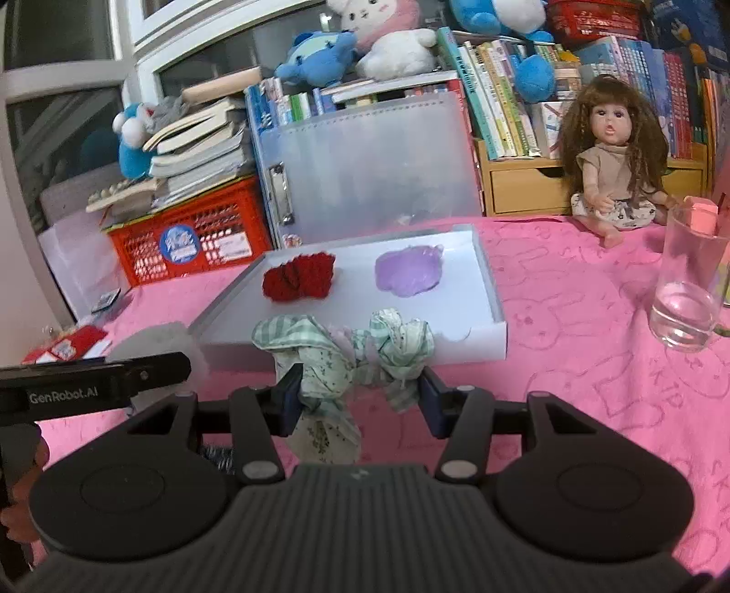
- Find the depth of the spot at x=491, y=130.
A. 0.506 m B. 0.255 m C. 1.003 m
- A.
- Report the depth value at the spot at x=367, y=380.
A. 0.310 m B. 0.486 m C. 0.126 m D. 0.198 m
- C.
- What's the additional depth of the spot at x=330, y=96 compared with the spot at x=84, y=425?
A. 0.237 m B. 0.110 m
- A.
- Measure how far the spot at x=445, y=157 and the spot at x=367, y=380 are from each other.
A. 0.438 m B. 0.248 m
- A.
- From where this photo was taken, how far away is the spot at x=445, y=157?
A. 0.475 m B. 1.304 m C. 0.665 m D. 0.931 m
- A.
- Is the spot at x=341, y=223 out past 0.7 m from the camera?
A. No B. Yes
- A.
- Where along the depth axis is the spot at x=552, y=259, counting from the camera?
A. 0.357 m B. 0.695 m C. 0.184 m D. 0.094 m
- A.
